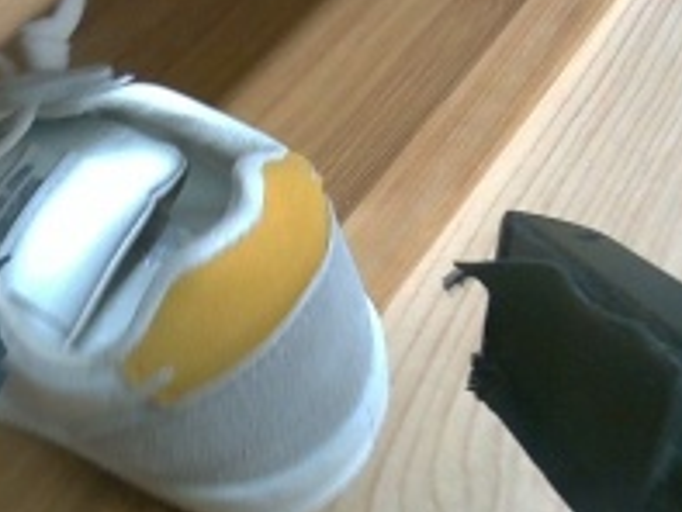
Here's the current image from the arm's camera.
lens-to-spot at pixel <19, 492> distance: 0.162 m
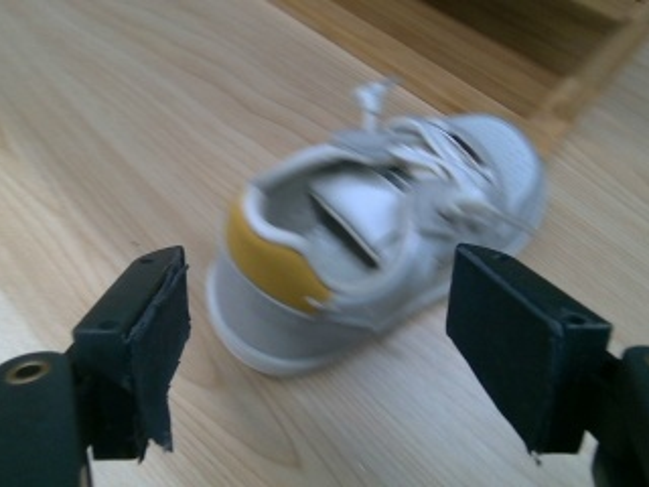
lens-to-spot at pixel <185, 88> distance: 0.236 m
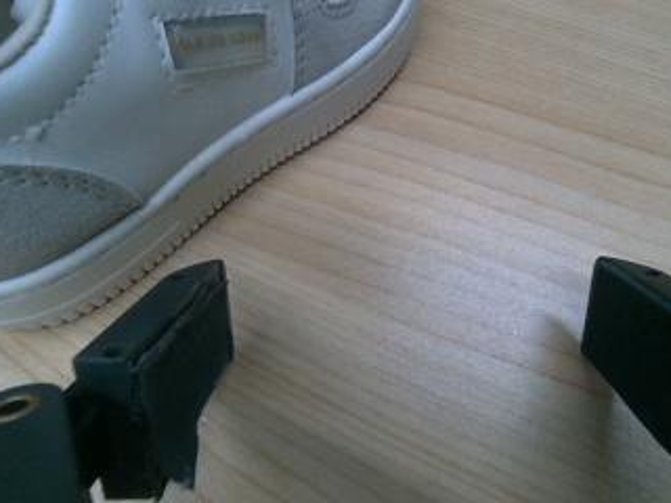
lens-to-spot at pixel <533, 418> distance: 0.092 m
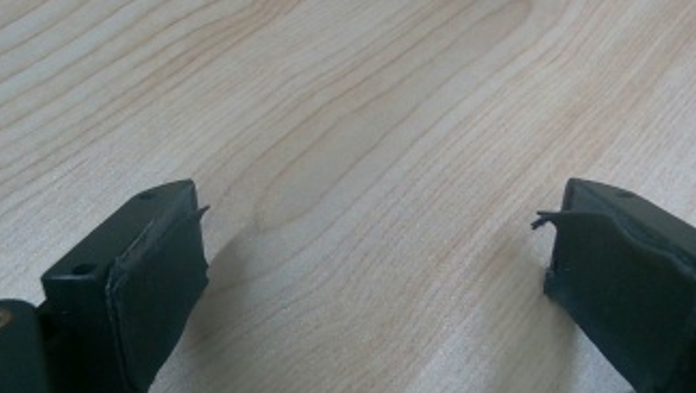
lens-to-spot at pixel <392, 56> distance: 0.132 m
